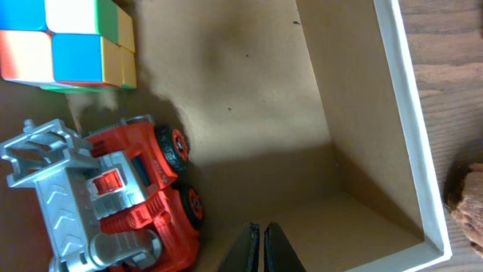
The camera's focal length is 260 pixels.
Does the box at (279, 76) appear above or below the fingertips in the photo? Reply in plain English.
In the photo, the box at (279, 76) is above the fingertips.
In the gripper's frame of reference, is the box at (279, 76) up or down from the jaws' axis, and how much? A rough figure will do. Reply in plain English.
Shift 32 mm up.
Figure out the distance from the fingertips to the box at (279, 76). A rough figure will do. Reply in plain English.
It measures 135 mm.
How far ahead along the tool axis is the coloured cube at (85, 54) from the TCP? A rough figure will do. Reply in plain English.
73 mm forward.
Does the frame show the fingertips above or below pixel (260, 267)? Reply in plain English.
In the frame, the fingertips are above pixel (260, 267).
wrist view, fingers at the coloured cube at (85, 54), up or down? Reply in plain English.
Up, as the camera sees it.
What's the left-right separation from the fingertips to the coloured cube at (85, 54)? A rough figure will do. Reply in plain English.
Roughly 90 mm to the left.
